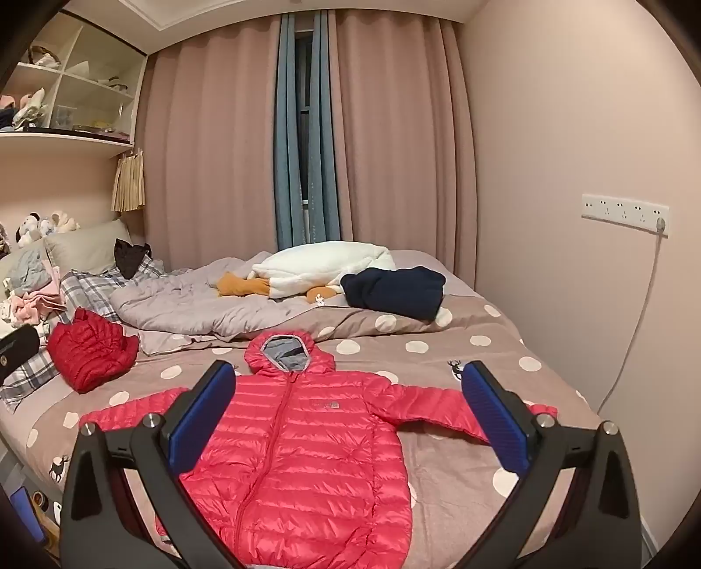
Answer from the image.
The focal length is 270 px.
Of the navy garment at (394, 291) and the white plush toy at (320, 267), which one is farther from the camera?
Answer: the white plush toy
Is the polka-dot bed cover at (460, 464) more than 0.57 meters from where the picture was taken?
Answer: nope
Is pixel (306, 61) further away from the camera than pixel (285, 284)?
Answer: yep
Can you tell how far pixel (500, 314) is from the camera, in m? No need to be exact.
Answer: 0.83 meters
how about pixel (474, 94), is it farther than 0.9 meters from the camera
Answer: yep
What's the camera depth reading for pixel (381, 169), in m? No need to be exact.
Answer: 1.46 meters
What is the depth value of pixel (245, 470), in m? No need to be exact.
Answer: 0.33 meters
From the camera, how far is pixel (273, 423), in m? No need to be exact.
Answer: 0.45 meters
